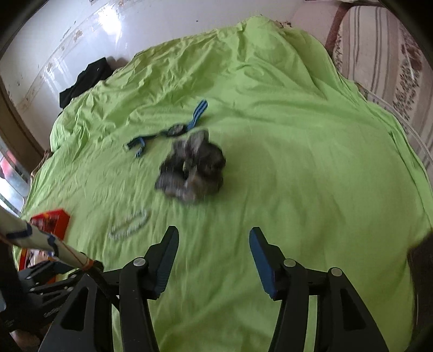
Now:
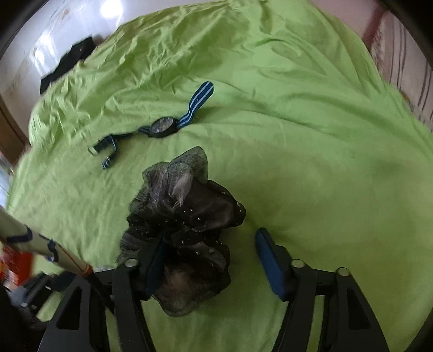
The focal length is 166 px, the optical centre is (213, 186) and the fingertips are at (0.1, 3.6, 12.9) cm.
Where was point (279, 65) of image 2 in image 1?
[249, 84]
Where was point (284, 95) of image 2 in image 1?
[252, 103]
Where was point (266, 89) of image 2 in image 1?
[241, 101]
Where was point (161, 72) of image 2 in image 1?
[172, 93]
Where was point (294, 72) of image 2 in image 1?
[259, 88]
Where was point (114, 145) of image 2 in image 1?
[143, 142]
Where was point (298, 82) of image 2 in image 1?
[262, 93]
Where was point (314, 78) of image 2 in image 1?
[272, 89]
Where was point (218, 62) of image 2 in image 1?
[211, 84]
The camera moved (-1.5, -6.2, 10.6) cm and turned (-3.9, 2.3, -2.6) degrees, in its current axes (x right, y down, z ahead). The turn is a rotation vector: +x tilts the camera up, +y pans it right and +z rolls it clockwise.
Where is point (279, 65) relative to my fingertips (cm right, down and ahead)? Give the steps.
Same point in image 1: (249, 84)
Lens distortion: too large to triangulate
Estimated depth ≈ 15.5 cm
Right of the camera ≈ 8.2 cm
Down from the camera ≈ -15.1 cm
Offset = (right, down, depth) - fingertips = (8.2, -15.1, 15.5) - (0.1, 3.6, 12.9) = (8.1, -18.7, 2.6) cm
Between the fingers? no
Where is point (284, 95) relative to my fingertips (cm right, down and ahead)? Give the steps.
Same point in image 1: (252, 103)
Lens distortion: too large to triangulate
Estimated depth ≈ 15.9 cm
Right of the camera ≈ 8.2 cm
Down from the camera ≈ -10.5 cm
Offset = (right, down, depth) - fingertips = (8.2, -10.5, 15.9) - (0.1, 3.6, 12.9) = (8.1, -14.1, 3.0) cm
Between the fingers? no
